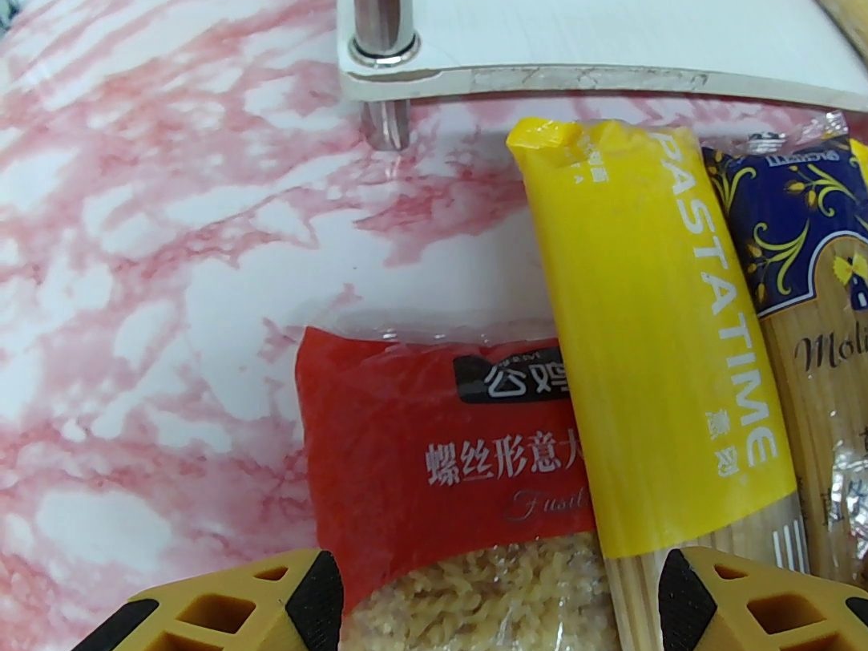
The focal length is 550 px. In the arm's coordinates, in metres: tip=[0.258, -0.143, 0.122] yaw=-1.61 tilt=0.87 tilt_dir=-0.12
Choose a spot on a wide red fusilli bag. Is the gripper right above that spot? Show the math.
Wide red fusilli bag: pixel (417, 458)
Spot straight below the gripper: (448, 546)
Gap right in the image ≈ -0.009 m
Gap up in the image ≈ 0.028 m
Image right, in the arm's axes = (cos(yaw), sin(yaw)) = (cos(-1.61), sin(-1.61)) = (-0.039, -0.999)
Image up, in the arm's axes = (-sin(yaw), cos(yaw)) = (0.999, -0.039)
Move = gap right · image right + gap up · image up = -0.009 · (-0.039, -0.999) + 0.028 · (0.999, -0.039) = (0.028, 0.008) m
Goal = tip + move = (0.258, -0.143) + (0.028, 0.008) = (0.286, -0.135) m
Length of the move = √(0.028² + 0.008²) = 0.029 m
Lined up (within 0.02 m)? 0.029 ≥ 0.02, so no
